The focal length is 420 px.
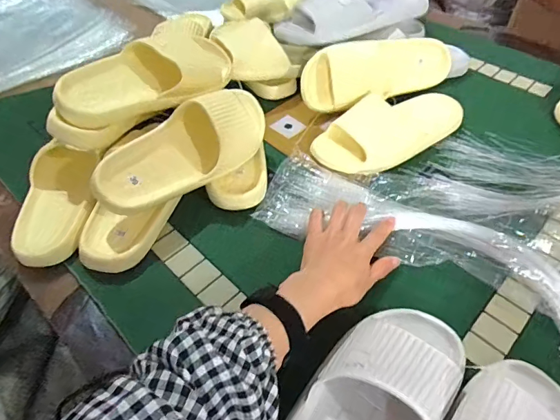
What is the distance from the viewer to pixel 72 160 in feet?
1.823

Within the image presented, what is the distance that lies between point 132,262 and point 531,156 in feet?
1.875

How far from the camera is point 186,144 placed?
0.531 m

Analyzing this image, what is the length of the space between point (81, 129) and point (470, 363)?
0.527 m

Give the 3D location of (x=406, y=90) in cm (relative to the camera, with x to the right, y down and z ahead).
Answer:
(20.3, -19.5, 67.9)

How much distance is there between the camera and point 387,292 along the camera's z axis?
47.8cm

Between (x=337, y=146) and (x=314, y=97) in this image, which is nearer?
(x=337, y=146)

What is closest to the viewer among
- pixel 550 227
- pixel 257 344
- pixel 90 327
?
pixel 257 344

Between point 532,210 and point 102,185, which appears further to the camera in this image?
point 532,210

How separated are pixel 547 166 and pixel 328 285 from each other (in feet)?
1.351

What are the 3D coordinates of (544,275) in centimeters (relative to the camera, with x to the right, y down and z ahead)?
(28.0, 7.0, 45.7)

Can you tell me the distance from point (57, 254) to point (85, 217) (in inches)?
2.19

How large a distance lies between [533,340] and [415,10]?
57.0cm

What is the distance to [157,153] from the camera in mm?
509

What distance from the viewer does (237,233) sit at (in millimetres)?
526

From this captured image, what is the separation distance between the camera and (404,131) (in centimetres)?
59.1

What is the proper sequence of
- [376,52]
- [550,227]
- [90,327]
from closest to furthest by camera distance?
[90,327] → [550,227] → [376,52]

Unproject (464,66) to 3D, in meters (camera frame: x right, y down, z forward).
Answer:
(0.329, -0.257, 0.754)

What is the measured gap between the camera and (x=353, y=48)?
0.637 meters

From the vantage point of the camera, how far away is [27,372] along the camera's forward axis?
64.6 cm

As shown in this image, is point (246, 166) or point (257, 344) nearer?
point (257, 344)

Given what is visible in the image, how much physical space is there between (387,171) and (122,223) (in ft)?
1.180

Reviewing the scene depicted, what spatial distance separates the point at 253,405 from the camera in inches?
11.25
